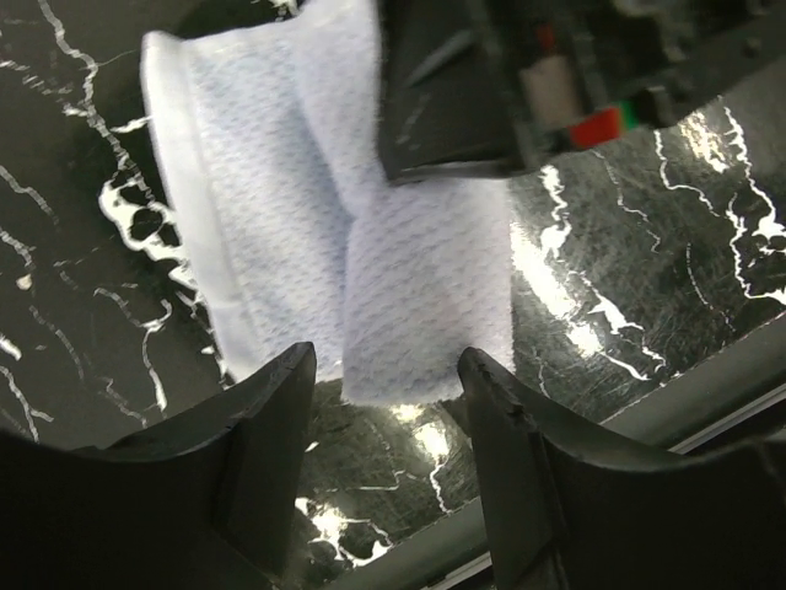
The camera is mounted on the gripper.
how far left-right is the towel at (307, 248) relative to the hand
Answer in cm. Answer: 3.0 cm left or so.
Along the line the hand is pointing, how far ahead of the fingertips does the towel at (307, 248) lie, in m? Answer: 0.046 m more.
